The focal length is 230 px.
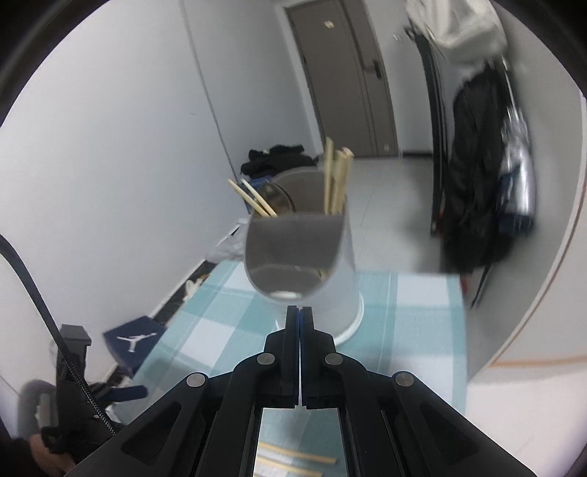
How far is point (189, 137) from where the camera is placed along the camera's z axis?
955 mm

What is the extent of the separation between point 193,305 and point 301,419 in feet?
0.883

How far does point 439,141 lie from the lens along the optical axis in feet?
2.263

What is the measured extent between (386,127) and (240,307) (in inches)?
89.41

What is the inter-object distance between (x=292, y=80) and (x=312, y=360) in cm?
242.6

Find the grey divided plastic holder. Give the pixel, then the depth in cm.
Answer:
[305,257], 22.9 cm

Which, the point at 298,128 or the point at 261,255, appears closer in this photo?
the point at 261,255

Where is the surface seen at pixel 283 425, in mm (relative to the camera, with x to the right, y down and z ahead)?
(-16, 179, 186)

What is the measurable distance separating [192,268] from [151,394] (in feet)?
3.013

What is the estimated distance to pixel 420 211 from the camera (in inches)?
46.01

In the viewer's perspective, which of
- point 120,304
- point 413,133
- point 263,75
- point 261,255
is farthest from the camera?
point 413,133

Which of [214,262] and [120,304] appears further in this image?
[214,262]

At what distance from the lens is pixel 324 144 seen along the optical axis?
7.451 feet

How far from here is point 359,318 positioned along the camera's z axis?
0.852 feet

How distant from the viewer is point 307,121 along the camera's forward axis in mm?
2111

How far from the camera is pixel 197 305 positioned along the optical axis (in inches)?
14.06

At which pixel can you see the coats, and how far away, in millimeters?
(481,176), 299 millimeters

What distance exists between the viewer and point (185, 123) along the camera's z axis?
0.906 m

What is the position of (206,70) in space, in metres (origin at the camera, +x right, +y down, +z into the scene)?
(-0.549, -1.082, 0.920)
